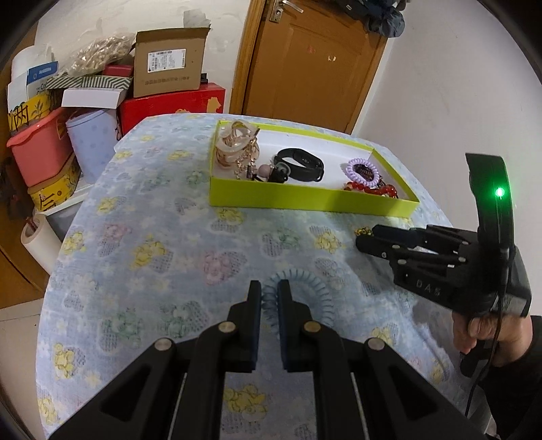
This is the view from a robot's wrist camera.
Which one is closer to the lens, the round table @ column 136, row 237 or the wooden door @ column 305, row 61, in this image?
=> The round table
Which one is closer to the lens, the spot at column 342, row 342 or the spot at column 242, row 66, in this image?
=> The spot at column 342, row 342
Which one is closer to the lens, the spot at column 386, row 329 or the spot at column 246, row 142, in this image?
=> The spot at column 386, row 329
Which one is closer to the lens, the spot at column 287, row 354 or the spot at column 180, row 313, in this image?
=> The spot at column 287, row 354
How far is the spot at column 229, row 182 from me, looking through this camera? A rough figure will do.
=> 18 cm
Now find how far the wooden door @ column 305, row 61 is from the round table @ column 136, row 237. A rough figure will do.
=> 108 cm
